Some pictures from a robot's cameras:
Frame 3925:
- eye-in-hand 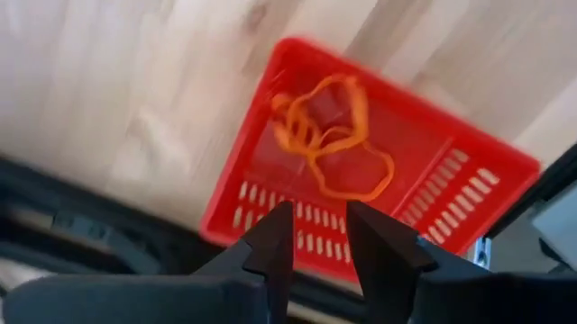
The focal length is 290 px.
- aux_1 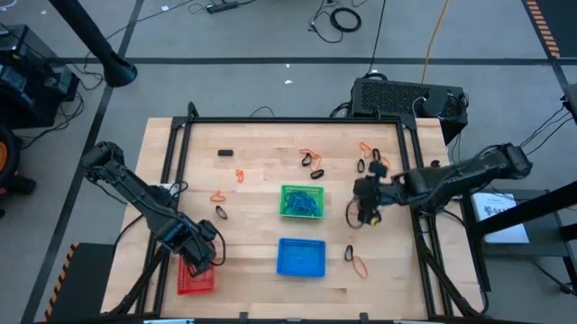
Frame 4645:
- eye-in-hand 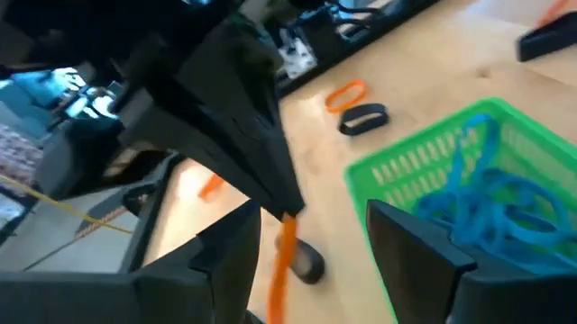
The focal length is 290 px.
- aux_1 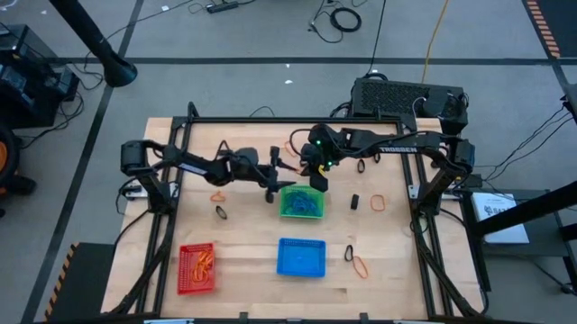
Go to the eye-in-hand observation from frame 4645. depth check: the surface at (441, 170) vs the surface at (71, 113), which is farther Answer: the surface at (71, 113)
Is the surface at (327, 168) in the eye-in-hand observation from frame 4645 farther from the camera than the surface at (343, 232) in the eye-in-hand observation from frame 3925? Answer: yes
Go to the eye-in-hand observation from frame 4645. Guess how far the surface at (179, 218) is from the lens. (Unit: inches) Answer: 16.5 in
